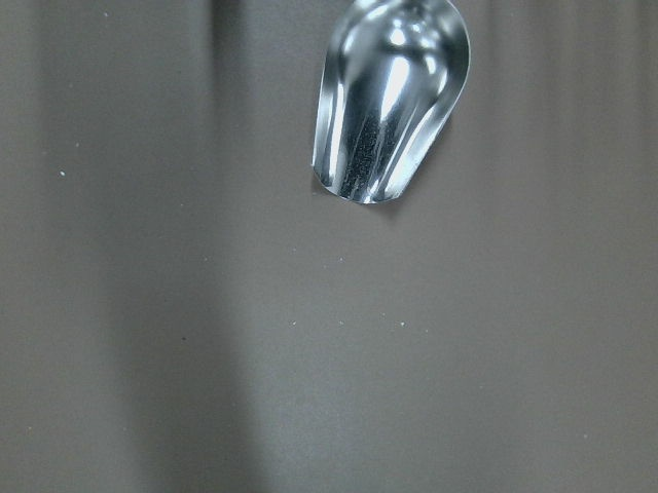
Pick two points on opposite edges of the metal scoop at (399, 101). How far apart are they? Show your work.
Actual size: about 9.6 cm
Edge pixels: (319, 91), (453, 108)
Apparent size = sqrt((453 - 319)^2 + (108 - 91)^2) = 135 px
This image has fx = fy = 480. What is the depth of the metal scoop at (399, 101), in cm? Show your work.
Depth = focal length * actual size / apparent size = 480 * 9.6 / 135 = 34.1 cm
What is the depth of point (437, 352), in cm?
37.1
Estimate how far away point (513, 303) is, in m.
0.372
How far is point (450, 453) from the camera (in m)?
0.376
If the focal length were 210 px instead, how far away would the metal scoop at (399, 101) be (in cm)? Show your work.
Depth = focal length * actual size / apparent size = 210 * 9.6 / 135 = 14.9 cm
